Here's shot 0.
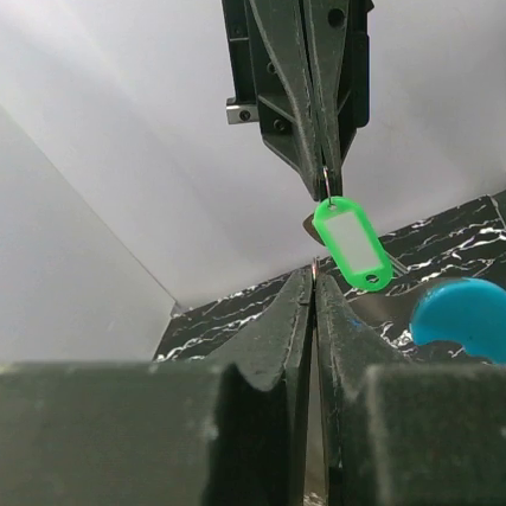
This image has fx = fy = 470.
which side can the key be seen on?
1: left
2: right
2: right
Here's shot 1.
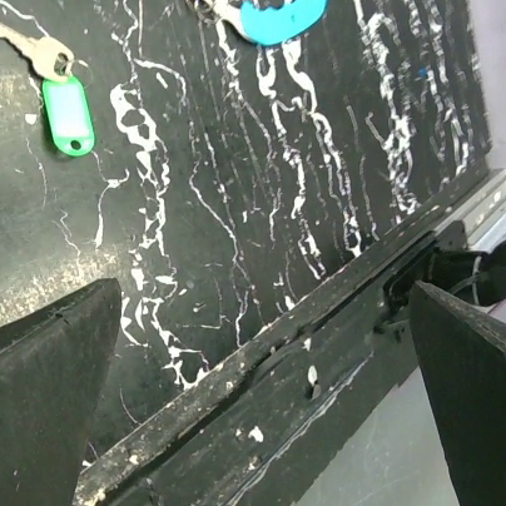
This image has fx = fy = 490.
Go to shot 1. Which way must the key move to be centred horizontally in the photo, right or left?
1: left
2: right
2: right
